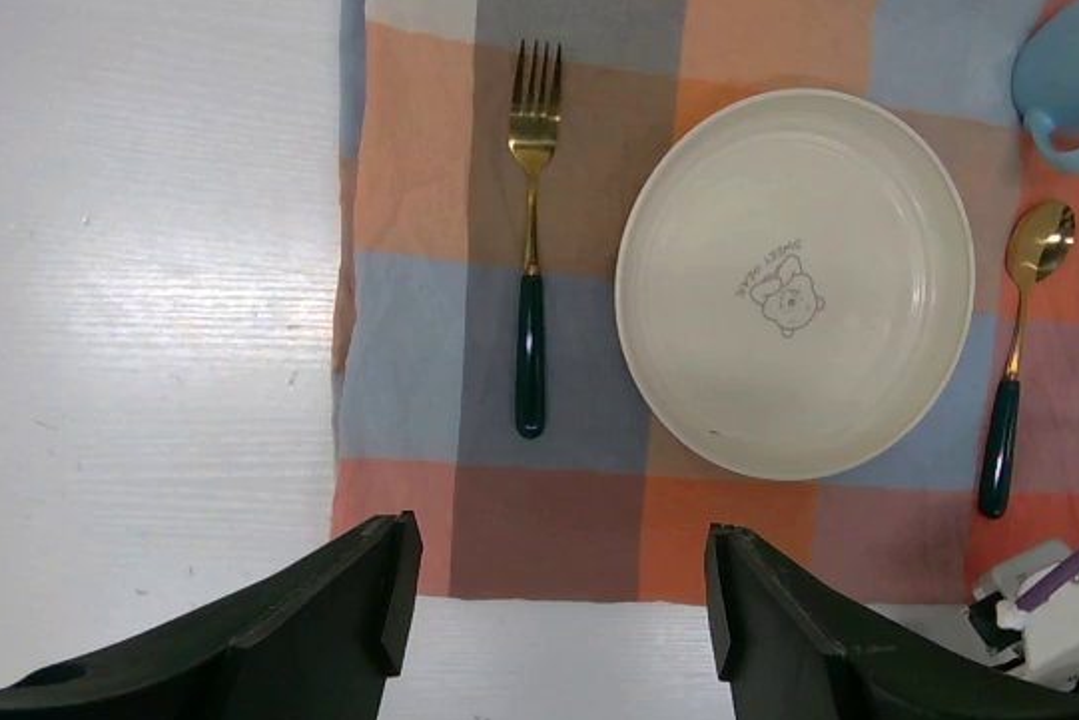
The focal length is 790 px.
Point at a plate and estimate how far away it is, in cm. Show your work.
Position in the image: (794, 276)
Endpoints: (794, 90), (794, 479)
Apparent size = 479 − 90 = 389 px
Physical size ≈ 19.8 cm
Depth = focal length × physical size / apparent size = 790 × 19.8 / 389 = 40.2 cm
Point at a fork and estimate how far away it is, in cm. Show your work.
Position in the image: (537, 86)
Endpoints: (520, 433), (538, 41)
Apparent size = √((538 − 520)² + (433 − 41)²) = 392 px
Physical size ≈ 19.0 cm
Depth = focal length × physical size / apparent size = 790 × 19.0 / 392 = 38.3 cm
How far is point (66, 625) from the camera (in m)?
0.39
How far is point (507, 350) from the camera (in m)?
0.40
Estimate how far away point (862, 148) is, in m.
0.41
